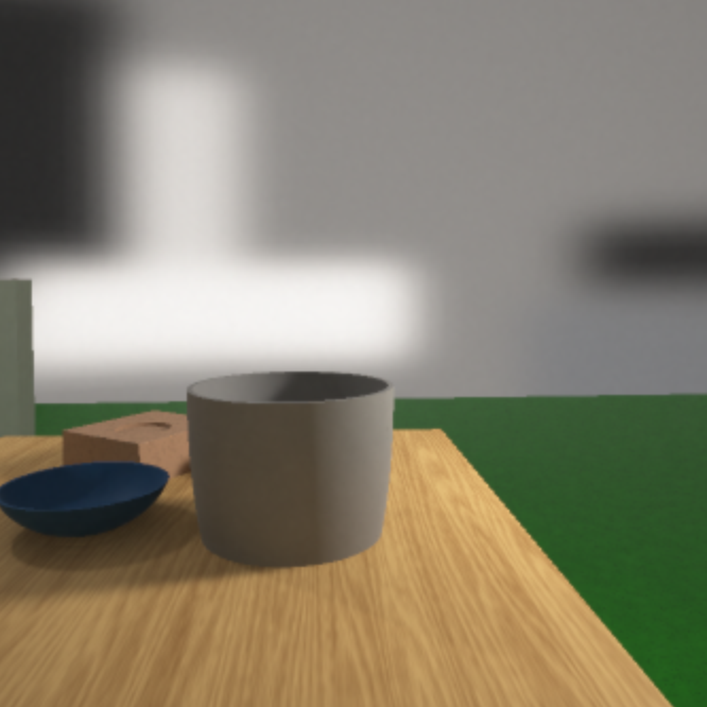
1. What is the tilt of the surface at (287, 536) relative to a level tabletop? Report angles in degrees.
82
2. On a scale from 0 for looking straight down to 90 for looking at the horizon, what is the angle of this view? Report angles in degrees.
84
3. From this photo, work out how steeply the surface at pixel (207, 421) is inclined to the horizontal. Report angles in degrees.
89
